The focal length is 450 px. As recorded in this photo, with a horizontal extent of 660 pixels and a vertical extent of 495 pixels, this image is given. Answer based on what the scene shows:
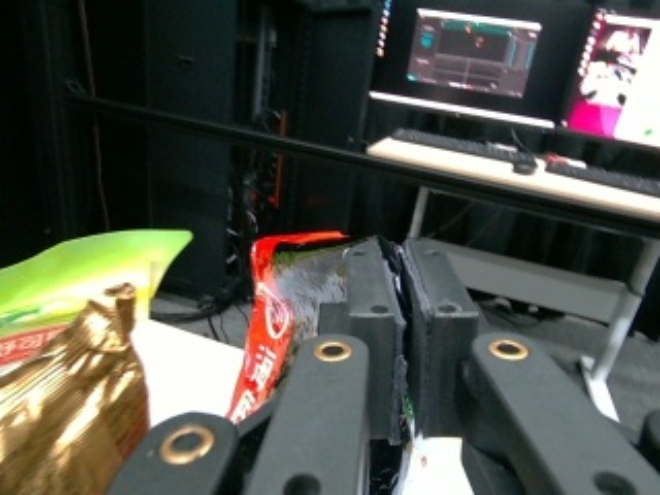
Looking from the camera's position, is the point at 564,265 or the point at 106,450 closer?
the point at 106,450

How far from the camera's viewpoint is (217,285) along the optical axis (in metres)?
1.726

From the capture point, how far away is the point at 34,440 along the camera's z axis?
0.406 feet

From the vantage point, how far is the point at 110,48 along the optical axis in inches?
48.92

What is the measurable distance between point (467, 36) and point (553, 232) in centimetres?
91.1

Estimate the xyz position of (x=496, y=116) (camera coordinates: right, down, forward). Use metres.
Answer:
(0.542, -0.427, 1.430)

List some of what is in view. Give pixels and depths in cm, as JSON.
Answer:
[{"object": "gold packet", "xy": [50, 403], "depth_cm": 13.0}, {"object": "green-and-white packet", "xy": [29, 300], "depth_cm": 18.9}]

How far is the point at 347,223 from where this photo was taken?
1767 mm

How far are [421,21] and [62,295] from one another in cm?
147.4

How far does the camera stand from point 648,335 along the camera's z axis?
194.2 centimetres

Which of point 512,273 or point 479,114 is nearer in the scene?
point 479,114

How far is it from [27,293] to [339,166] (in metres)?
0.911

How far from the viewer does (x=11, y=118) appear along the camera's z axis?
1.182 m

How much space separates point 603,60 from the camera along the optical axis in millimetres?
1292

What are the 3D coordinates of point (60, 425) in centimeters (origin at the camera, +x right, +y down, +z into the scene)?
(-7.6, 5.0, 13.0)

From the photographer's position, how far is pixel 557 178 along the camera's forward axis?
3.902 ft

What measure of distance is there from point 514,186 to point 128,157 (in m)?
1.076

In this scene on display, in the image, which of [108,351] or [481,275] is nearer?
[108,351]
